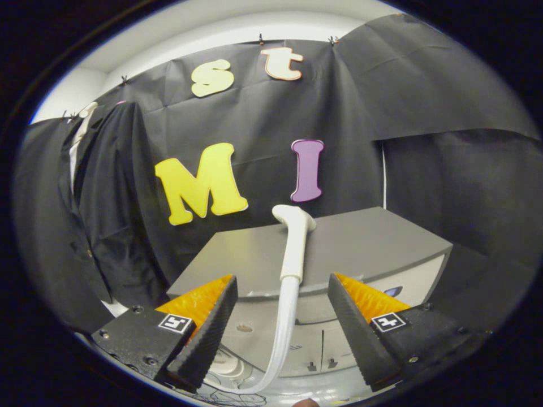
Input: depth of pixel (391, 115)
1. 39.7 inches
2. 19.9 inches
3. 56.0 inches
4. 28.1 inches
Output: 2. 19.9 inches
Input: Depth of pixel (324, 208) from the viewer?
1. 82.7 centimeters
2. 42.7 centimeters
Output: 1. 82.7 centimeters
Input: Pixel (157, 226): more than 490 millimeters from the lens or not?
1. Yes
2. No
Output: 1. Yes
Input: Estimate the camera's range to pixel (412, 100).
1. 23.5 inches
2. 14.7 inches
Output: 2. 14.7 inches
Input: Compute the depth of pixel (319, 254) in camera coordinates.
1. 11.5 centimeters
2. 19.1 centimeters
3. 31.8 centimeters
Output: 3. 31.8 centimeters
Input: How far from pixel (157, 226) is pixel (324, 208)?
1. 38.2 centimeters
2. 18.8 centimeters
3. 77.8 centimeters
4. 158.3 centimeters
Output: 3. 77.8 centimeters
